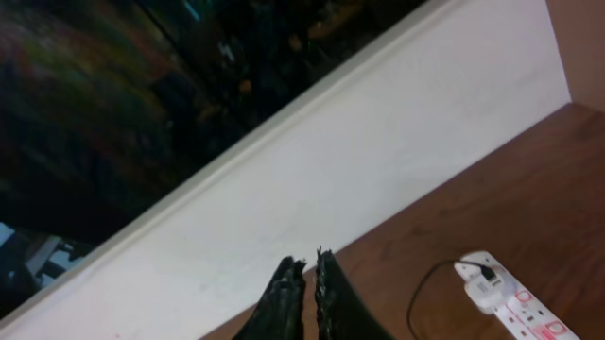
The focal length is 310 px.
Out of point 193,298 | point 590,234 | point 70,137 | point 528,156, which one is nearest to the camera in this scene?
point 590,234

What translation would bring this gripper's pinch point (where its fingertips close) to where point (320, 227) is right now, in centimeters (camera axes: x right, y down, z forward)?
(5.2, 10.8, 65.3)

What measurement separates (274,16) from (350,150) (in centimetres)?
140.7

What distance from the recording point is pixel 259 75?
5.716ft

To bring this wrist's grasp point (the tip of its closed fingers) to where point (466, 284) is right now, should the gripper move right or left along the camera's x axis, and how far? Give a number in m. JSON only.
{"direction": "right", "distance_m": 0.282}

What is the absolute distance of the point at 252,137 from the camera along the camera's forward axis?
25.20 inches

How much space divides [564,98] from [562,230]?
0.356 meters

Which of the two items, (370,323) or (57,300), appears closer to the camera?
(370,323)

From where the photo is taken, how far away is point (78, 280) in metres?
0.687

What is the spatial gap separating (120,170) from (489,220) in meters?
1.741

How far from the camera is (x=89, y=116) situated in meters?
1.666

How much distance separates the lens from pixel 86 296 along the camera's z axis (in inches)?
27.91

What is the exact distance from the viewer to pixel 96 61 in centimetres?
183.8

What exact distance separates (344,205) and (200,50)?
5.449 feet

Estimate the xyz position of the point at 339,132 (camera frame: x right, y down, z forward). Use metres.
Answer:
(0.084, -0.075, 0.643)

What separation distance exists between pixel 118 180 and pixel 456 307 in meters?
1.688

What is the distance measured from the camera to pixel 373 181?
718 millimetres

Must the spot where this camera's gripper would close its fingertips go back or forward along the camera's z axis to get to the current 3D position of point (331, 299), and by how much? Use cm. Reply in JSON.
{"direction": "back", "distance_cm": 2.0}

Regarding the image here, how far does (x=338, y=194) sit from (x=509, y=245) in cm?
34.6

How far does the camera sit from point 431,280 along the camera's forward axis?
0.609 meters

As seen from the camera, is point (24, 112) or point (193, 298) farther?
point (24, 112)

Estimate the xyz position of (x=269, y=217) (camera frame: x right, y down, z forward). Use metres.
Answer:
(-0.068, 0.113, 0.706)

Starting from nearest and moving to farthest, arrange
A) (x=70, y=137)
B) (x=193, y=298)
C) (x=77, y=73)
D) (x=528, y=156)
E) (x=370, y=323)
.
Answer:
(x=370, y=323), (x=528, y=156), (x=193, y=298), (x=70, y=137), (x=77, y=73)

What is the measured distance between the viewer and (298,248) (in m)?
0.765

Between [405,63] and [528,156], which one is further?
[528,156]

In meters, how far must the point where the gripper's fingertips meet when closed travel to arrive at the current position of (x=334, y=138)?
0.565

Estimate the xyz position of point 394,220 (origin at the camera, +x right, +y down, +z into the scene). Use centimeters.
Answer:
(23.8, 13.0, 76.7)
